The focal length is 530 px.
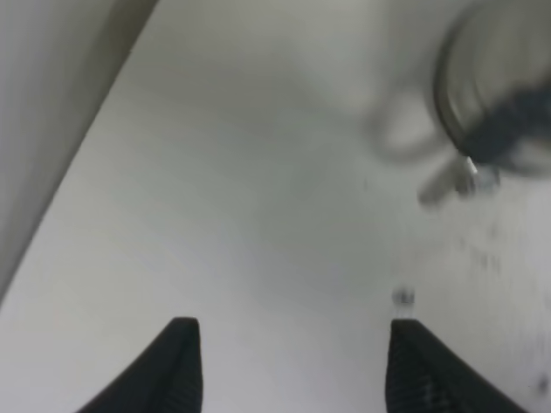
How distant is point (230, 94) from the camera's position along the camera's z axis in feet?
0.952

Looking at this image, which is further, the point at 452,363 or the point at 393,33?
the point at 393,33

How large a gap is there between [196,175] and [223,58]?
66 millimetres

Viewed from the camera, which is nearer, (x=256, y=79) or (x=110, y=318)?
(x=256, y=79)

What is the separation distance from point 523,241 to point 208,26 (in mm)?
196

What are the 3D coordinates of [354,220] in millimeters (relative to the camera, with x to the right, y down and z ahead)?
(42, 7, 279)

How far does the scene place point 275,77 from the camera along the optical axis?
282mm

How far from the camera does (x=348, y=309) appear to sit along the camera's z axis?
28.6cm

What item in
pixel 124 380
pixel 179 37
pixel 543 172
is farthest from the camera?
pixel 179 37

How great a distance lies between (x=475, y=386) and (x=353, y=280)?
20.0 centimetres

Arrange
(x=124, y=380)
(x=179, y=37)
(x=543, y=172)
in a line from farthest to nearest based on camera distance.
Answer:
(x=179, y=37), (x=543, y=172), (x=124, y=380)

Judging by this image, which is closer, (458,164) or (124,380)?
(124,380)

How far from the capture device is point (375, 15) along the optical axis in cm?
26.5

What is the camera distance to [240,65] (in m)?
0.287

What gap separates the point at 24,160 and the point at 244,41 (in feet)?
0.528

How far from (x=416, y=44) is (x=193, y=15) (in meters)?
0.120

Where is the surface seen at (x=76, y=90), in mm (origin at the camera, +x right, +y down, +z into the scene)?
(-128, -75, 346)

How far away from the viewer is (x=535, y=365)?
0.263m

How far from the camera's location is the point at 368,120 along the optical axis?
0.271m

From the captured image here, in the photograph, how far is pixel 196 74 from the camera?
11.58 inches

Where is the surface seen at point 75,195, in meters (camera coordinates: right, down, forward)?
(-0.121, -0.007, 0.323)

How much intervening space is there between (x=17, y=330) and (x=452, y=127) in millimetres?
294

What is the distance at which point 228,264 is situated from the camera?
30.3 cm
